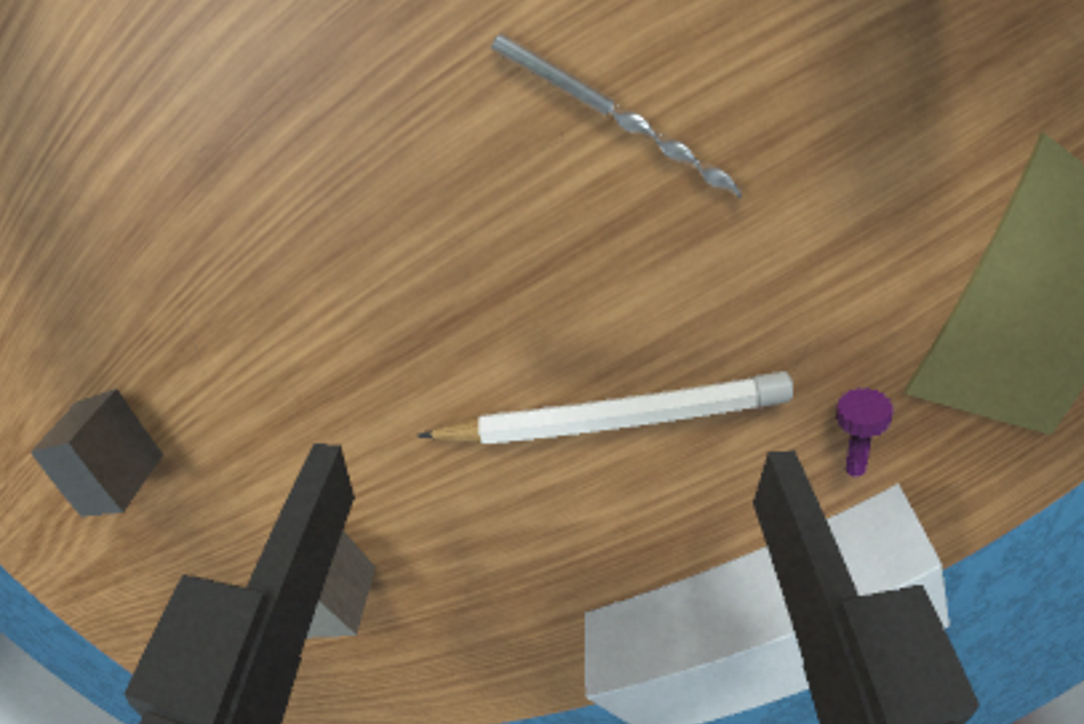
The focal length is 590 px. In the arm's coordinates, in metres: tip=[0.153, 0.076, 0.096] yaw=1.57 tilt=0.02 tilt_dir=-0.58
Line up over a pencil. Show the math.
Pencil: pixel (620, 412)
Spot straight below the gripper: (558, 337)
Offset right in the image: about 0.019 m
Offset up in the image: about -0.020 m
Image right, in the arm's axes = (cos(yaw), sin(yaw)) = (cos(1.57), sin(1.57)) = (0.001, 1.000)
Image up, in the arm's axes = (-sin(yaw), cos(yaw)) = (-1.000, 0.001)
Move = offset right * image right + offset up * image up = 0.019 * (0.001, 1.000) + (-0.020) * (-1.000, 0.001) = (0.020, 0.019) m
New position = tip + move = (0.153, 0.076) + (0.020, 0.019) = (0.173, 0.095) m
Length of the move = sqrt(0.020^2 + 0.019^2) = 0.028 m
Lined up to begin with (within 0.02 m)? 0.028 >= 0.02, so no
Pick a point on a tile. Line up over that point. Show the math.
Tile: pixel (1042, 297)
Spot straight below the gripper: (558, 337)
Offset right in the image: about 0.171 m
Offset up in the image: about 0.019 m
Image right, in the arm's axes = (cos(yaw), sin(yaw)) = (cos(1.57), sin(1.57)) = (0.001, 1.000)
Image up, in the arm's axes = (-sin(yaw), cos(yaw)) = (-1.000, 0.001)
Move = offset right * image right + offset up * image up = 0.171 * (0.001, 1.000) + 0.019 * (-1.000, 0.001) = (-0.019, 0.171) m
New position = tip + move = (0.153, 0.076) + (-0.019, 0.171) = (0.134, 0.247) m
Length of the move = sqrt((-0.019)^2 + 0.171^2) = 0.172 m
Lined up to begin with (within 0.02 m)? 0.172 >= 0.02, so no
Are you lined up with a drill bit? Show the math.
Drill bit: pixel (607, 108)
Spot straight below the gripper: (558, 337)
Offset right in the image: about 0.010 m
Offset up in the image: about 0.068 m
Image right, in the arm's axes = (cos(yaw), sin(yaw)) = (cos(1.57), sin(1.57)) = (0.001, 1.000)
Image up, in the arm's axes = (-sin(yaw), cos(yaw)) = (-1.000, 0.001)
Move = offset right * image right + offset up * image up = 0.010 * (0.001, 1.000) + 0.068 * (-1.000, 0.001) = (-0.068, 0.010) m
New position = tip + move = (0.153, 0.076) + (-0.068, 0.010) = (0.085, 0.086) m
Length of the move = sqrt((-0.068)^2 + 0.010^2) = 0.069 m
Lined up (within 0.02 m)? 0.069 >= 0.02, so no
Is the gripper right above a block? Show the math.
Block: pixel (97, 455)
Spot straight below the gripper: (558, 337)
Offset right in the image: about -0.172 m
Offset up in the image: about -0.044 m
Image right, in the arm's axes = (cos(yaw), sin(yaw)) = (cos(1.57), sin(1.57)) = (0.001, 1.000)
Image up, in the arm's axes = (-sin(yaw), cos(yaw)) = (-1.000, 0.001)
Move = offset right * image right + offset up * image up = -0.172 * (0.001, 1.000) + (-0.044) * (-1.000, 0.001) = (0.044, -0.172) m
New position = tip + move = (0.153, 0.076) + (0.044, -0.172) = (0.197, -0.096) m
Length of the move = sqrt(0.044^2 + (-0.172)^2) = 0.178 m
Lined up (within 0.02 m)? 0.178 >= 0.02, so no
